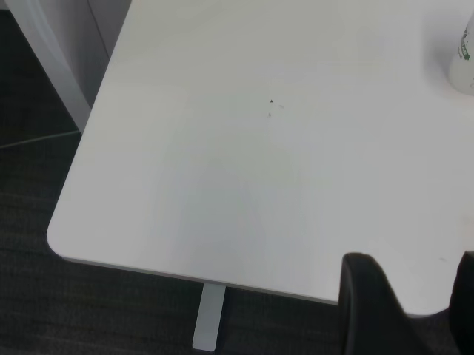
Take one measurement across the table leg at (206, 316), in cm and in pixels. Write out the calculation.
Real size ~ 6.6 cm
Edge pixels: (197, 315), (219, 319)
Apparent size = sqrt((219 - 197)**2 + (319 - 315)**2) = 22 px
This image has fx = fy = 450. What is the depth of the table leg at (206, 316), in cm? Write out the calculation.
Depth = focal length * real size / apparent size = 450 * 6.6 / 22 = 135.0 cm
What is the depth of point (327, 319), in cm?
137.5
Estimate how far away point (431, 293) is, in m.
0.47
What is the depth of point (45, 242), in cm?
149.4
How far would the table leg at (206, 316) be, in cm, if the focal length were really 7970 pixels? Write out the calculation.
Depth = focal length * real size / apparent size = 7970 * 6.6 / 22 = 2391.0 cm
